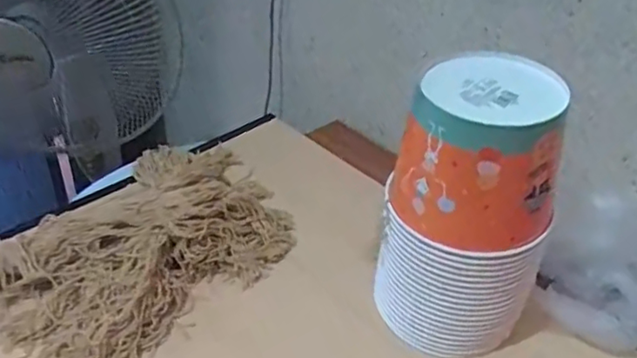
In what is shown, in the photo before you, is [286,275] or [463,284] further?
[286,275]

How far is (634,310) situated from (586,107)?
248 mm

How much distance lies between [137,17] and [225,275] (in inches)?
33.92

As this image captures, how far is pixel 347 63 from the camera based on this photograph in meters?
1.071

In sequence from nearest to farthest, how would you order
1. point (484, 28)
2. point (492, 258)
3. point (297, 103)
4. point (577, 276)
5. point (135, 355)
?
1. point (492, 258)
2. point (135, 355)
3. point (577, 276)
4. point (484, 28)
5. point (297, 103)

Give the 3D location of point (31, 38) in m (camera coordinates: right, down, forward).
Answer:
(-0.389, -0.191, 0.802)

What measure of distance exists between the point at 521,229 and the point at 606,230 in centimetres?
18.8

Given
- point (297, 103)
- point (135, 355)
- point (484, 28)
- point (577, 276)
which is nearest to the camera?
point (135, 355)

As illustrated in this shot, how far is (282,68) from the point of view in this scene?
4.058 ft

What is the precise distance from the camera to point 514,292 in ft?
2.007

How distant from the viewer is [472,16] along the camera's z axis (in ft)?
2.784

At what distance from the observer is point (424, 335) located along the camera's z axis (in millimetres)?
647

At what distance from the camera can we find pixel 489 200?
532 millimetres

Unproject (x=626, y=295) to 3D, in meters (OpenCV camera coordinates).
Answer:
(0.342, 0.129, 0.685)

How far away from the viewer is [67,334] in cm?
63.0

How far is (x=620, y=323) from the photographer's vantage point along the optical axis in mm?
665

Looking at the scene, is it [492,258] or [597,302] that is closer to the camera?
[492,258]

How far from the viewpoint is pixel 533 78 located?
0.567 metres

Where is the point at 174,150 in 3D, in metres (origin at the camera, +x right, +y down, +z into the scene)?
(-0.222, -0.043, 0.919)

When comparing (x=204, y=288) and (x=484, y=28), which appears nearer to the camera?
(x=204, y=288)

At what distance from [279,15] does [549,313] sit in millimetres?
765

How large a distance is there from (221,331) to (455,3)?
54.7cm

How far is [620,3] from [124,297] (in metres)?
0.638
